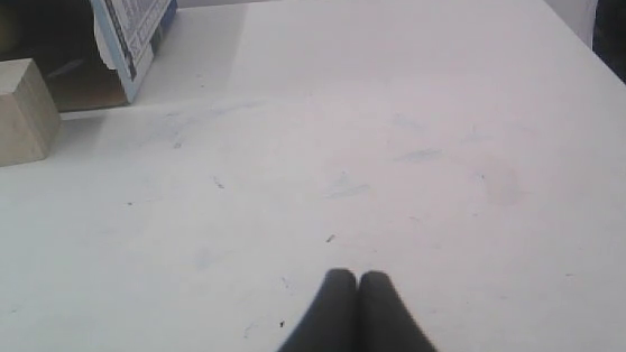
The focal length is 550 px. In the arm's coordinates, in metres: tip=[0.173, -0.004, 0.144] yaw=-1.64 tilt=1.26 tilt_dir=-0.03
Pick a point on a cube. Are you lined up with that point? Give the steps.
Cube: pixel (21, 113)
Spot straight below the gripper: below the picture
Gap right in the picture ≈ -0.223 m
Gap up in the picture ≈ 0.227 m
Picture right, in the arm's axes = (cos(yaw), sin(yaw)) = (cos(-1.64), sin(-1.64)) = (-0.069, -0.998)
Picture up, in the arm's axes = (-sin(yaw), cos(yaw)) = (0.998, -0.069)
Move = gap right * picture right + gap up * picture up = -0.223 * (-0.069, -0.998) + 0.227 * (0.998, -0.069) = (0.242, 0.207) m
Target = tip + move = (0.173, -0.004) + (0.242, 0.207) = (0.415, 0.203) m
Distance to move = sqrt(0.242^2 + 0.207^2) = 0.318 m
Lined up (within 0.02 m)? 0.318 >= 0.02, so no
